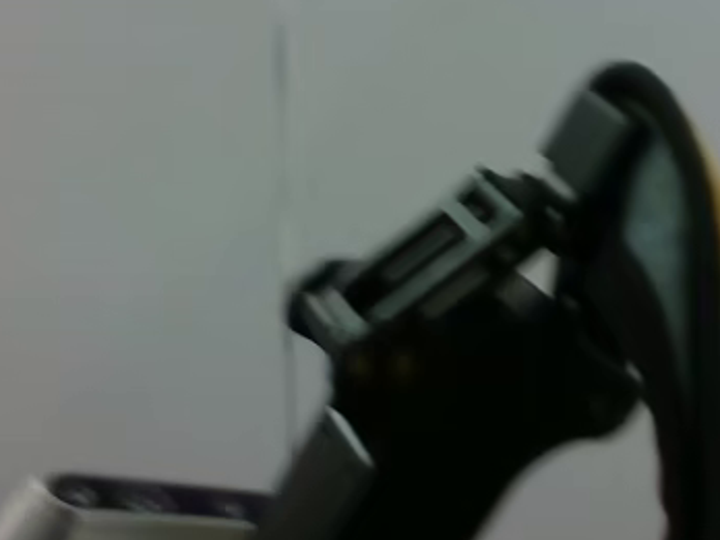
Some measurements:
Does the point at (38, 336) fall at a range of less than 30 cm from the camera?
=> Nope.
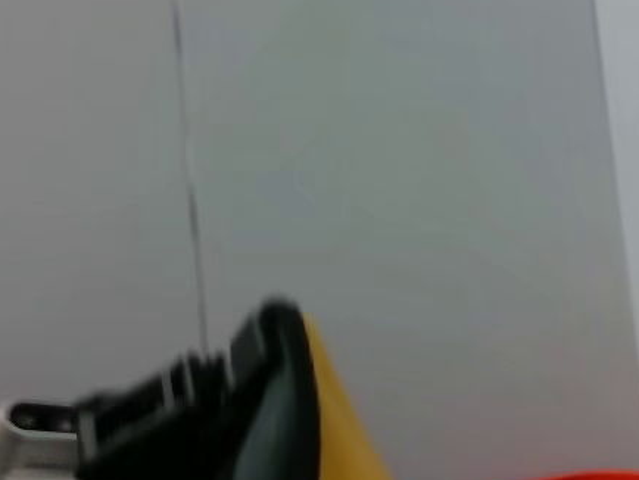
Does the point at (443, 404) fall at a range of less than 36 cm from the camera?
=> Nope.
